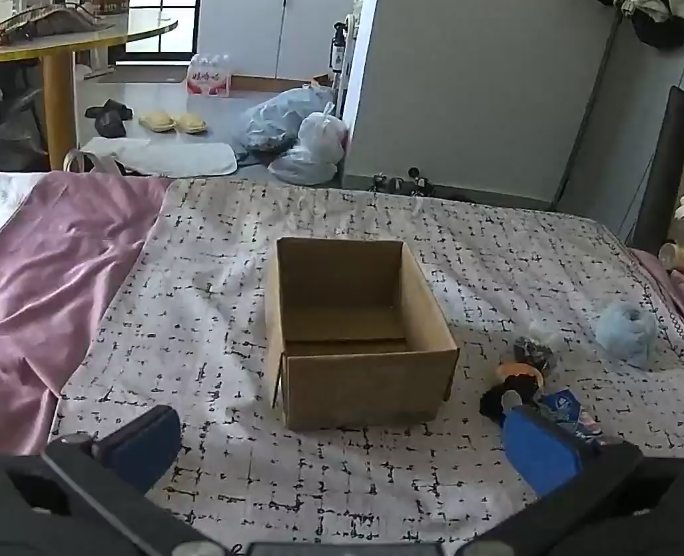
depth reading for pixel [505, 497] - 43.1 centimetres
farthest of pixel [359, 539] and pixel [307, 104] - Pixel [307, 104]
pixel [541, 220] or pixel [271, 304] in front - Pixel [271, 304]
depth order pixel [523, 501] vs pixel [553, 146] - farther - Pixel [553, 146]
